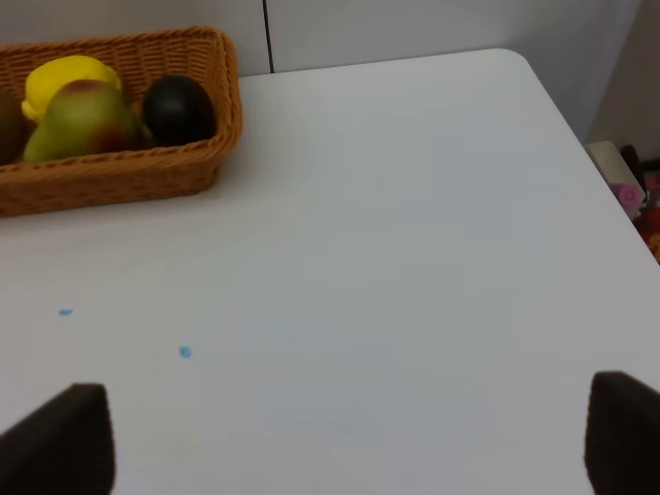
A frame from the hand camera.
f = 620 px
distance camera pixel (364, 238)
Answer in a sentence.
The camera is 52 cm from pixel (364, 238).
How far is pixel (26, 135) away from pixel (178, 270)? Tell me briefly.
Straight line: 21 cm.
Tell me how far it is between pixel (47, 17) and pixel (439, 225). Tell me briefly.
roughly 42 cm
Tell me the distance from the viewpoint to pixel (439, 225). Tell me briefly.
About 53 cm from the camera.
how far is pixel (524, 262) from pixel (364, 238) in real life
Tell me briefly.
Just about 13 cm.
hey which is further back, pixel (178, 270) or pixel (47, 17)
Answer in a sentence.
I'd go with pixel (47, 17).
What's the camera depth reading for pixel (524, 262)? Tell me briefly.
Roughly 50 cm from the viewpoint.
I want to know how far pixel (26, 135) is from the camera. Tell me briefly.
Close to 58 cm.
